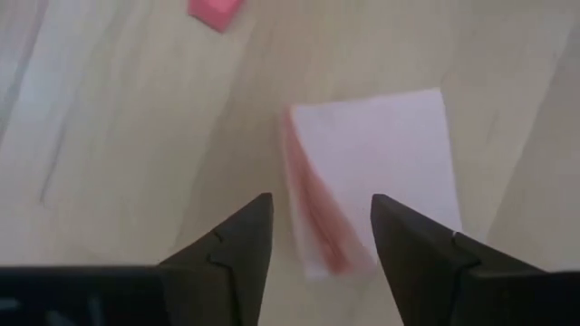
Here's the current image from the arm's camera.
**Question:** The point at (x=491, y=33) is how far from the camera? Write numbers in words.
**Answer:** fourteen centimetres

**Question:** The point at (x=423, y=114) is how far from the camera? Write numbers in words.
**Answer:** thirteen centimetres

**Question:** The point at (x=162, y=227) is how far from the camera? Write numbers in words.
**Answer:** fourteen centimetres

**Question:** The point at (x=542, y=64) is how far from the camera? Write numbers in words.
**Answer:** fourteen centimetres

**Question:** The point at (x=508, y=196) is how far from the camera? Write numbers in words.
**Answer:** fourteen centimetres

